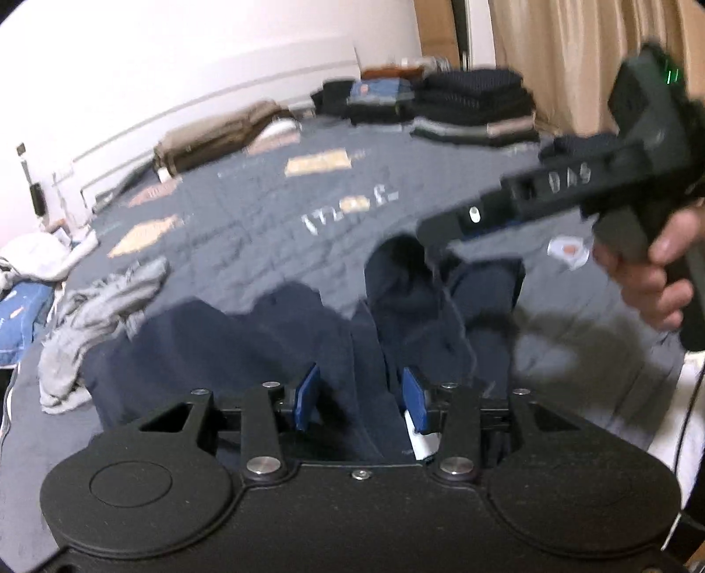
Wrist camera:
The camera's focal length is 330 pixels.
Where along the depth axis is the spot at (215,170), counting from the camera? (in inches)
~43.2 inches
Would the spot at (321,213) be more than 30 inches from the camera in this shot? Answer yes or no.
no
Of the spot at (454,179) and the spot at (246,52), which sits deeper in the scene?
the spot at (246,52)
